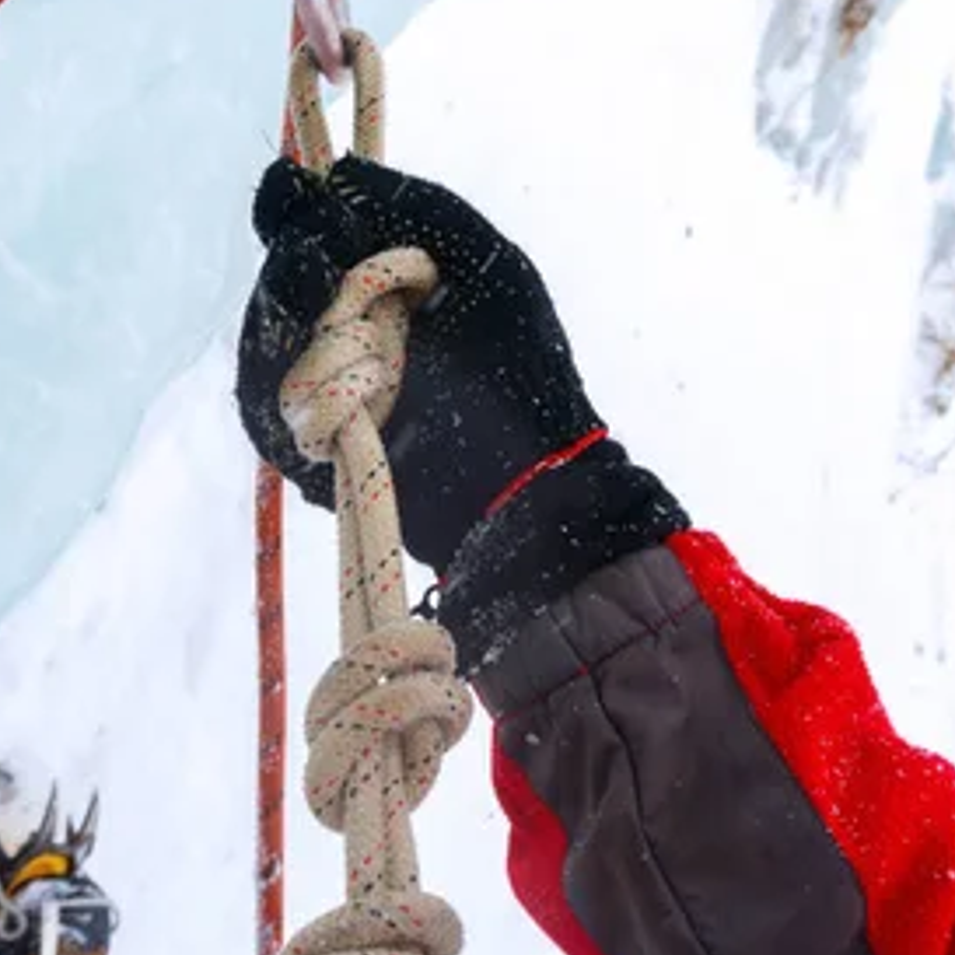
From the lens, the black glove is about 615 mm away.
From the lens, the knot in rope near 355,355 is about 523 mm away.
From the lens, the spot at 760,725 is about 499 mm away.
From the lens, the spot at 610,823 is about 500 mm away.
